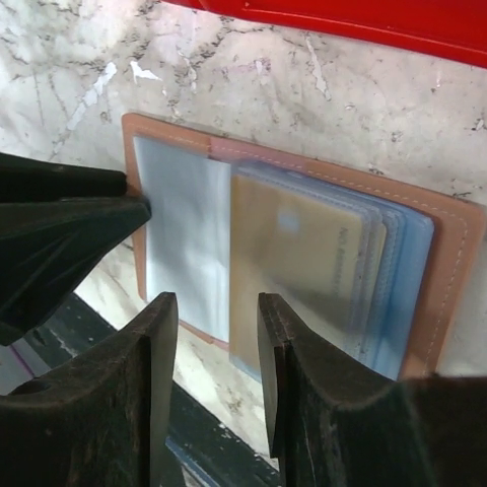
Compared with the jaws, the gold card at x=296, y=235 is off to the right.
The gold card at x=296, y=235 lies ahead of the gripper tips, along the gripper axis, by 0.021 metres.
